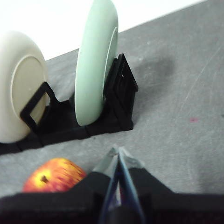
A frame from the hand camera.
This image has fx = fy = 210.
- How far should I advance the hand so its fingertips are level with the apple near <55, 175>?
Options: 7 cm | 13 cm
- 7 cm
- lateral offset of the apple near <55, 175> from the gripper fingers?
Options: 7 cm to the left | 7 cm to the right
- 7 cm to the left
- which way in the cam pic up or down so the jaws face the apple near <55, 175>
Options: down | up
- down
